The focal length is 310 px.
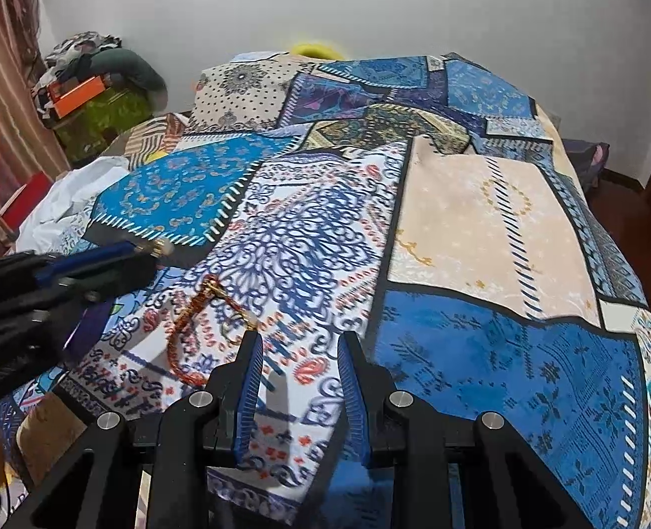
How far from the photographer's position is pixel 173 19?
41.84 inches

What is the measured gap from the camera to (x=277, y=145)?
1.387 ft

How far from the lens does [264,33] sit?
1138 mm

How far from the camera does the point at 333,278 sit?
0.179 m

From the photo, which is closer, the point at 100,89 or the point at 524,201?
the point at 524,201

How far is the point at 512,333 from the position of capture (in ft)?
0.487

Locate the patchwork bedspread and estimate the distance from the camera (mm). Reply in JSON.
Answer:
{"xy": [480, 235], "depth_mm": 218}

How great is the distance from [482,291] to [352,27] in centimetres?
140.0

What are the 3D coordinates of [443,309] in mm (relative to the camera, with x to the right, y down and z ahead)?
(63, 23, 154)

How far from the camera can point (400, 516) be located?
0.045 m

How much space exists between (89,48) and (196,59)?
631 millimetres

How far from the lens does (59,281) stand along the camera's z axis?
8.9 centimetres

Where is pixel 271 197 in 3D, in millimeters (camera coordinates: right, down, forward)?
(-53, -67, 299)

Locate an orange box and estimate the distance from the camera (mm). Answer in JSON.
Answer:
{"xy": [81, 90], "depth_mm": 953}

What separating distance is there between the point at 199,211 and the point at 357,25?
1.294m

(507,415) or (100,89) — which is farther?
(100,89)

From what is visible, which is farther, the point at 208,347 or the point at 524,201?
the point at 524,201

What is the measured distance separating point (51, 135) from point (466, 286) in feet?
6.612

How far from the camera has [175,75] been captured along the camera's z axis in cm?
132.8
